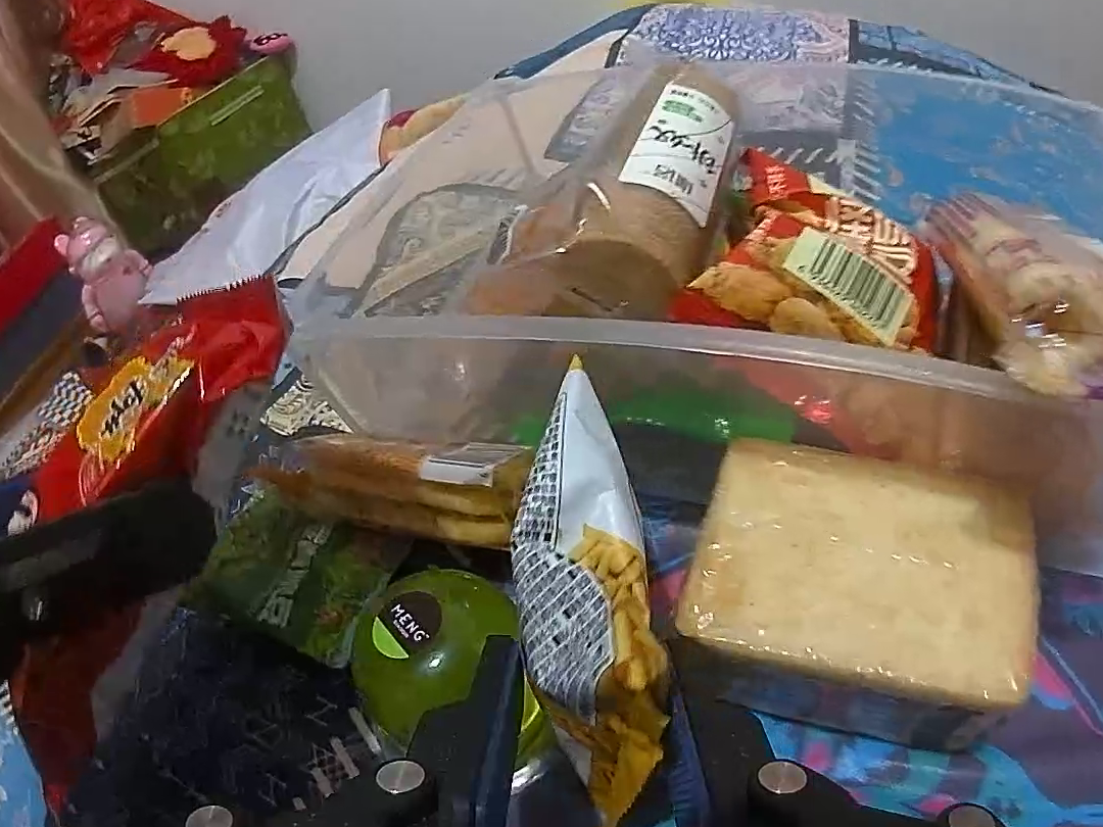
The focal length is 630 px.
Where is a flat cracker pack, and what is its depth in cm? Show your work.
Position in the image: (397, 484)
Edges: (389, 531), (395, 440)
Size in pixels = √((395 - 389)² + (531 - 440)²) = 91 px
True size ≈ 2.5 cm
Depth = focal length × true size / size in pixels = 630 × 2.5 / 91 = 17.3 cm
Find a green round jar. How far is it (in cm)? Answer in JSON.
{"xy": [438, 647], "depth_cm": 12.5}
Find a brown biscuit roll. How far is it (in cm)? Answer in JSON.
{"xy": [632, 229], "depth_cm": 13.4}
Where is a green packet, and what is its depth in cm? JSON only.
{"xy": [305, 586], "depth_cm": 16.9}
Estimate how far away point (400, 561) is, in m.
0.176
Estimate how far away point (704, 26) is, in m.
0.355
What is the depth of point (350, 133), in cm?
71.8
